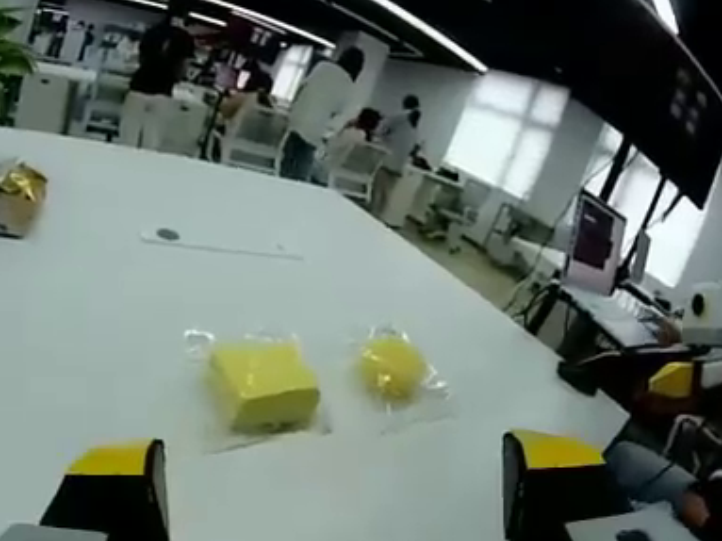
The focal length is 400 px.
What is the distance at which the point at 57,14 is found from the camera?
3.700 metres

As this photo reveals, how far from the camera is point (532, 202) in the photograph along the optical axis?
16.439ft

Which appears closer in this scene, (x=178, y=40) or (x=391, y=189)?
(x=178, y=40)

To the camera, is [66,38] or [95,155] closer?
[95,155]

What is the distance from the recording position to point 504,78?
17.555 feet

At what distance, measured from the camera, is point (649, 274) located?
3737mm

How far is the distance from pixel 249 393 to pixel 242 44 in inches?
141.31

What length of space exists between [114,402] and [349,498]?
212mm

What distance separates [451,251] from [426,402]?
14.968 feet

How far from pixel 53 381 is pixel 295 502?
224 mm

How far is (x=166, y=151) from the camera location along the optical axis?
2.754 m

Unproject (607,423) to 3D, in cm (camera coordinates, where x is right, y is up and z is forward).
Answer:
(43.6, -26.9, 56.6)

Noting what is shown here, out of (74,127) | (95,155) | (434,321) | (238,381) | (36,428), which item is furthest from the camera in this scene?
(74,127)

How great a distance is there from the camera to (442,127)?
19.981 feet

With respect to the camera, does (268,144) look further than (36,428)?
Yes

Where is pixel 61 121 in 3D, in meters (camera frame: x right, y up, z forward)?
(-2.251, 1.118, 2.230)

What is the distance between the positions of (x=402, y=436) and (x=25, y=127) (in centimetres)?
322.6

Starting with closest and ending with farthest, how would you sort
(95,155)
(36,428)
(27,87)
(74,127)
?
(36,428)
(95,155)
(27,87)
(74,127)

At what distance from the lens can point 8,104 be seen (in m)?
1.907

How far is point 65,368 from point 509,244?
5212 mm

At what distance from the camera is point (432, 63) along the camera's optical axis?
20.513ft

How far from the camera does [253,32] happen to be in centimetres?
306.3

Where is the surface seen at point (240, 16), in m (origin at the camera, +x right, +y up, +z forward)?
(-1.027, 2.228, 2.863)
